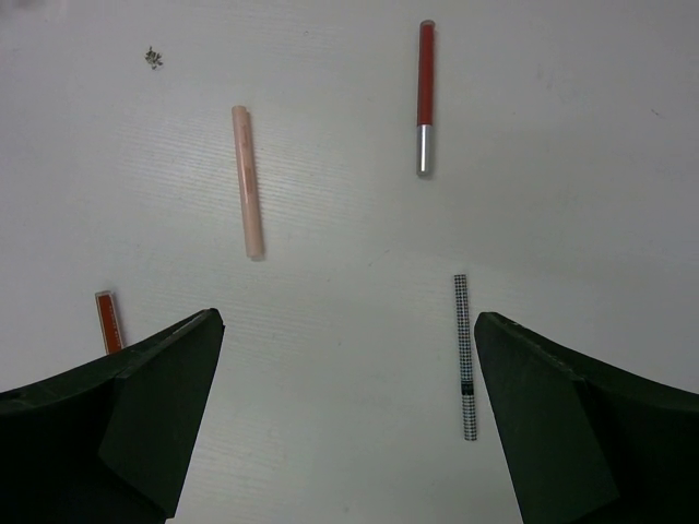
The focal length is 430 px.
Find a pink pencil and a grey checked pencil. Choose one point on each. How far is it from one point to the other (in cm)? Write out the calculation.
Pink pencil: at (249, 180), depth ≈ 35.8 cm
Grey checked pencil: at (466, 357), depth ≈ 33.4 cm
Gap in the image plane ≈ 22.5 cm
Depth gap = 35.8 − 33.4 = 2.4 cm
Straight-line distance = √(gap in the image plane² + depth gap²) = √(22.5² + 2.4²) = 22.6 cm
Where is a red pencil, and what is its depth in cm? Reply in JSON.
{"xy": [424, 98], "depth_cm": 35.1}
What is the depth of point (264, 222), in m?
0.361
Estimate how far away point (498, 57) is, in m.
0.359
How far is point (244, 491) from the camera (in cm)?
34.2
